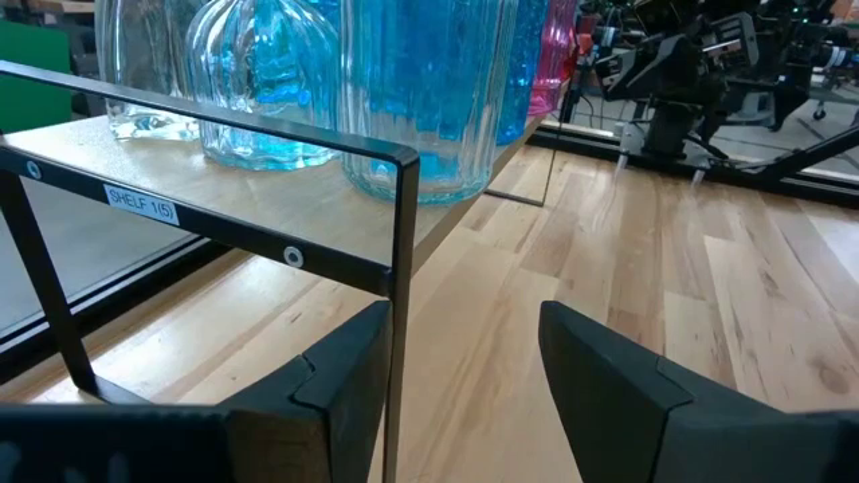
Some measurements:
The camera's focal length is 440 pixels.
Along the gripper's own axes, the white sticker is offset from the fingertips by 4.9 in left, 0.6 in up and 2.3 in forward.
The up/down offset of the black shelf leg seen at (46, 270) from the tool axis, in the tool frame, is 1.1 in down.
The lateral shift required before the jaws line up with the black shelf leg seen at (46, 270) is 7.7 in left.
